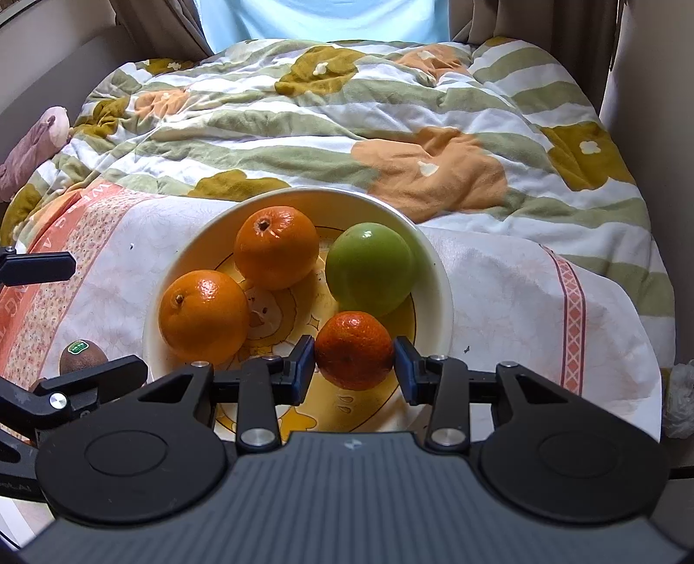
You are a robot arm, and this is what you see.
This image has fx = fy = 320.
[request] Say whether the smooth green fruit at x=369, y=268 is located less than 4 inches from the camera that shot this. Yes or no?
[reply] No.
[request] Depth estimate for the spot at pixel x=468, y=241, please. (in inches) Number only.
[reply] 9.7
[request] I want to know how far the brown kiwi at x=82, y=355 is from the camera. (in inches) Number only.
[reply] 7.0
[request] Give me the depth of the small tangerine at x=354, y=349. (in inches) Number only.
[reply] 5.1
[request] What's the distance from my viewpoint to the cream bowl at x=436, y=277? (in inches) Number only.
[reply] 7.2
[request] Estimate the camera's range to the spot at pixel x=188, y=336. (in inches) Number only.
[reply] 6.6
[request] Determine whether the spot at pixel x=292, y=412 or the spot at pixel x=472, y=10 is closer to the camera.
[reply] spot at pixel x=292, y=412
